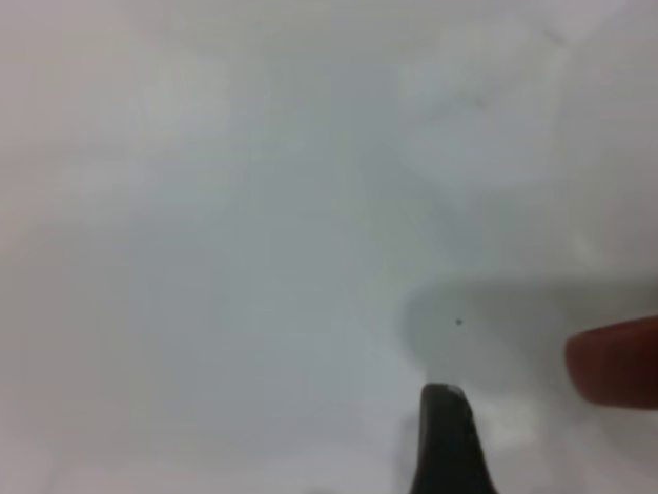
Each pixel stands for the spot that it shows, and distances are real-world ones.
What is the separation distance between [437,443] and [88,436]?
0.368 feet

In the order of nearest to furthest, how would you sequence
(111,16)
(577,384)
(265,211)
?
(577,384), (265,211), (111,16)

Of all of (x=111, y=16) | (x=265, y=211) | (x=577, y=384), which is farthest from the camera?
(x=111, y=16)

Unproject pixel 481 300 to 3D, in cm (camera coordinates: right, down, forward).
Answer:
(3.9, 1.4, 16.5)

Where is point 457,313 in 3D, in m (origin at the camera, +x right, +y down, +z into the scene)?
(0.033, 0.017, 0.165)

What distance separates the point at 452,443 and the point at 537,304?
7.2 cm

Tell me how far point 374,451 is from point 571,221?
77 mm

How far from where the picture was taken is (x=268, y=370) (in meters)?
0.170

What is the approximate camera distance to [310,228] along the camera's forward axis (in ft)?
0.572

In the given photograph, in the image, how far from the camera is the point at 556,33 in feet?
0.574

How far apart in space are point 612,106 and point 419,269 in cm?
6.5

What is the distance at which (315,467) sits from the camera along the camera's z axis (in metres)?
0.163

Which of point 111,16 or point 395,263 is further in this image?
point 111,16

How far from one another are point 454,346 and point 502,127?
0.060m

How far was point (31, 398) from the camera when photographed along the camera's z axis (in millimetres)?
179

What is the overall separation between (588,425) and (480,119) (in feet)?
0.269

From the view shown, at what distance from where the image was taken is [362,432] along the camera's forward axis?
163 millimetres

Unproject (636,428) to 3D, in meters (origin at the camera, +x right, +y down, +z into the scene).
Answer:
(0.073, 0.043, 0.154)

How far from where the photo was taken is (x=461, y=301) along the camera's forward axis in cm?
16.5

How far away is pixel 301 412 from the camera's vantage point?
167 mm

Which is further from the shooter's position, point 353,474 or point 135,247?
point 135,247

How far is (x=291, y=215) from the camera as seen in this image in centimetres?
17.7
